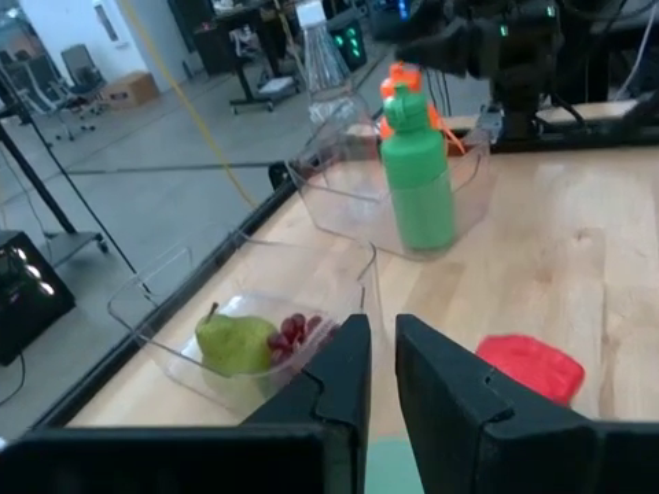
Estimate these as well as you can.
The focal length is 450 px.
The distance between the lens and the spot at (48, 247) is 257.7 cm.
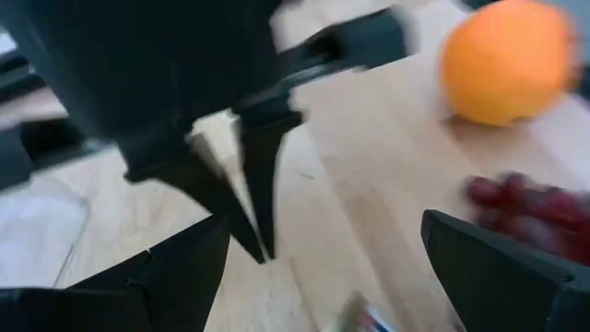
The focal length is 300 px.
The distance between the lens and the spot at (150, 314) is 6.1 cm.
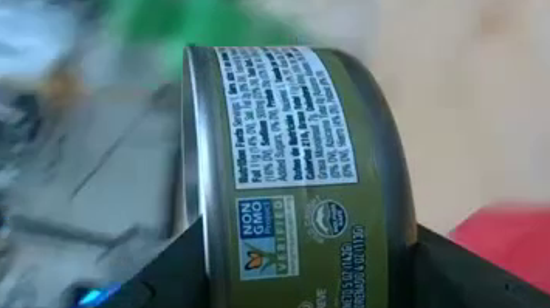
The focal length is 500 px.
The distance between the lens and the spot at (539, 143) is 27.1 cm.
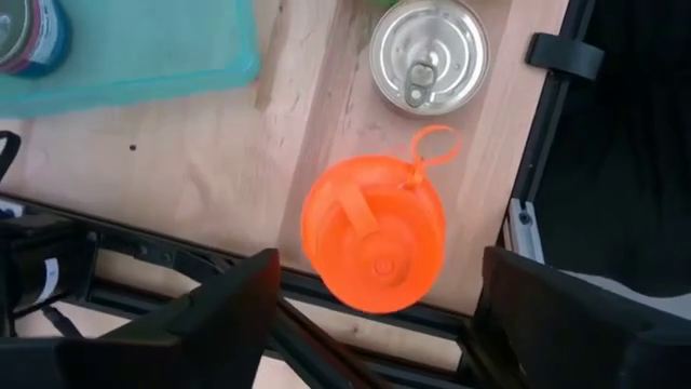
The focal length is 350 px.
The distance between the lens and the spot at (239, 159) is 30.8 cm.
